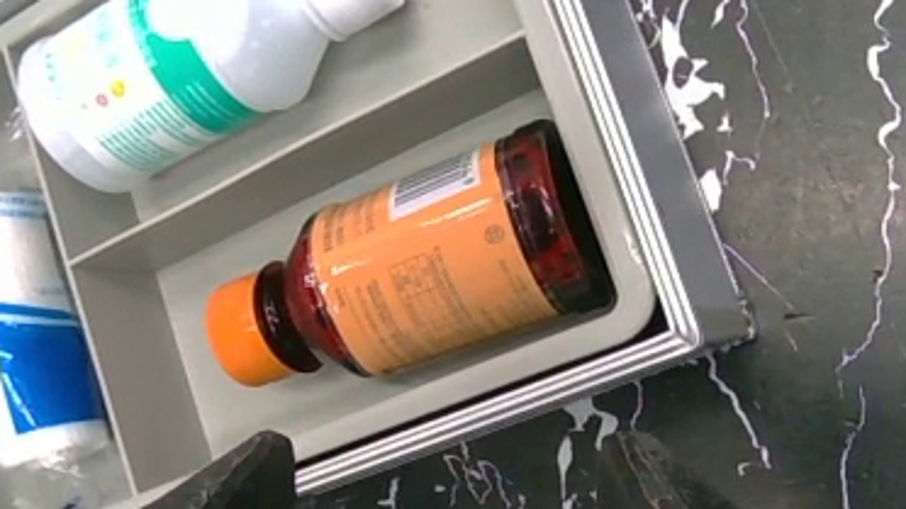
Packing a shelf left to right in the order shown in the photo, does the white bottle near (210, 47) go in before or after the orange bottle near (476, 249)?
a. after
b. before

b. before

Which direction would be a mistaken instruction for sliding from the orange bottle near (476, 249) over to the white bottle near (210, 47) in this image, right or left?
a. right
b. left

a. right

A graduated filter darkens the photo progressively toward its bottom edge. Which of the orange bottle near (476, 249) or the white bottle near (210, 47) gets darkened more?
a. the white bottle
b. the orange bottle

b. the orange bottle

